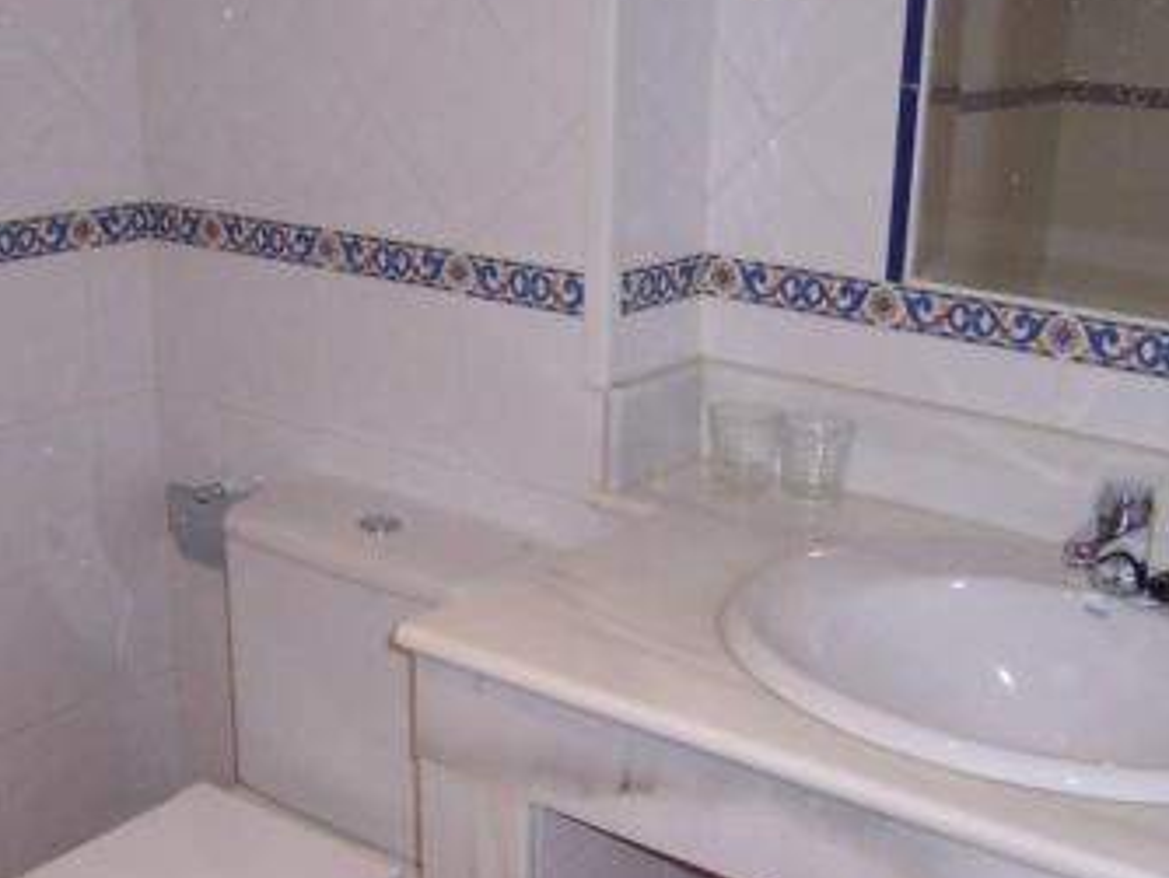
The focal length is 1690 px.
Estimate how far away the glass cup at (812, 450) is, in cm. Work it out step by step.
Endpoints: (817, 412), (817, 500)
Physical size: about 9.2 cm
Apparent size = 500 - 412 = 88 px
Depth = focal length * physical size / apparent size = 1690 * 9.2 / 88 = 176.7 cm
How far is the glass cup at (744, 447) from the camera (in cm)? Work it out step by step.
Endpoints: (744, 401), (744, 493)
Physical size: about 9.7 cm
Apparent size = 493 - 401 = 92 px
Depth = focal length * physical size / apparent size = 1690 * 9.7 / 92 = 178.2 cm
